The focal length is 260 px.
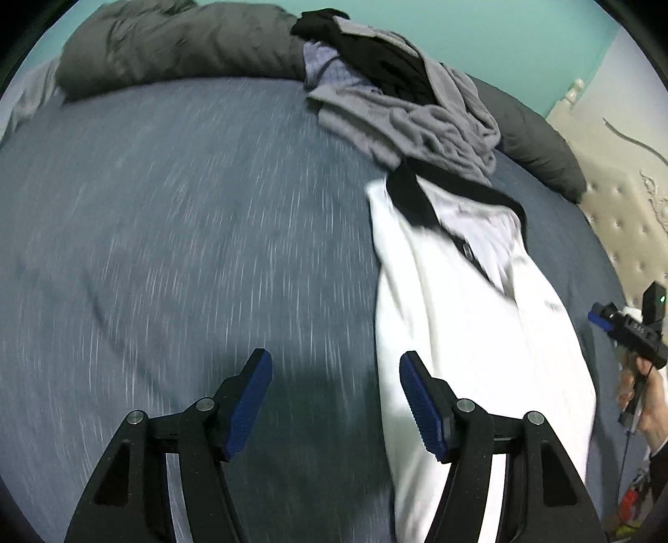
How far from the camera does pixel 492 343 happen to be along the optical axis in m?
0.20

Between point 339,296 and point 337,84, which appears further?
point 337,84

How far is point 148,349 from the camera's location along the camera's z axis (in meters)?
0.13

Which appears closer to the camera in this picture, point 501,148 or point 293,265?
point 293,265

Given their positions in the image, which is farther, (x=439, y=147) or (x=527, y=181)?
(x=527, y=181)

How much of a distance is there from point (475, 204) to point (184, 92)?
0.52 meters

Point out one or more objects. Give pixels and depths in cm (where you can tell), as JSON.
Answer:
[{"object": "white polo shirt", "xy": [472, 318], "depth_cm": 21.4}, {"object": "bed", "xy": [167, 234], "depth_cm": 17.6}, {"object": "black collar", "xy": [411, 196], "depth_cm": 26.4}, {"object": "cream tufted headboard", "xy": [618, 196]}]

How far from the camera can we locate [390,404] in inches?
6.18

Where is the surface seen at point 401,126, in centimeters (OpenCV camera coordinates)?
(10.7, -25.4, 35.4)

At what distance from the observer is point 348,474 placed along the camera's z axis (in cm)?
13.0

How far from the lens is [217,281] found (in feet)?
0.56

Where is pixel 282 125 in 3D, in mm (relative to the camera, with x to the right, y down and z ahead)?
(-74, -222, 309)

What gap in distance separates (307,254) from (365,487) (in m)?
0.18

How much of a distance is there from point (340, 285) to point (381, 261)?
0.151 feet

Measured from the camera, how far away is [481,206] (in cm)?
31.6

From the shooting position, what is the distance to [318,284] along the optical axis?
0.645 ft

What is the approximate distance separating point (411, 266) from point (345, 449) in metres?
0.15

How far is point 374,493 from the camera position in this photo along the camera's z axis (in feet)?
0.41
